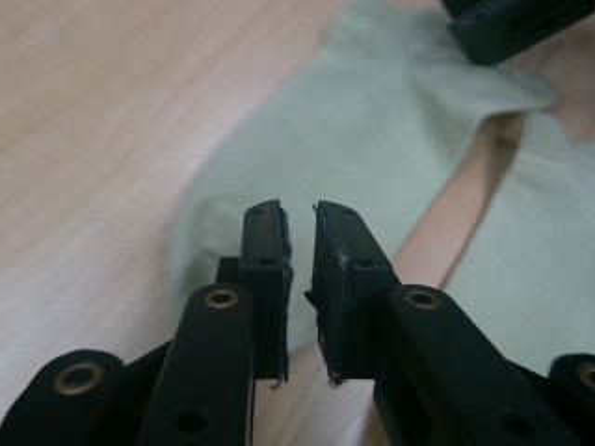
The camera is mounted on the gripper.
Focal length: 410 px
The photo places point (237, 41) at a depth of 19 centimetres.
Between point (253, 28) and point (558, 17), the one closer to the camera is point (558, 17).
Point (357, 188) appears at a camera distance of 16 centimetres.
From the viewpoint of this photo, point (536, 39) is 16 centimetres away.
The z-distance from the camera to point (211, 279) is 13 centimetres.
The range from the camera to point (112, 337) is 12 centimetres.
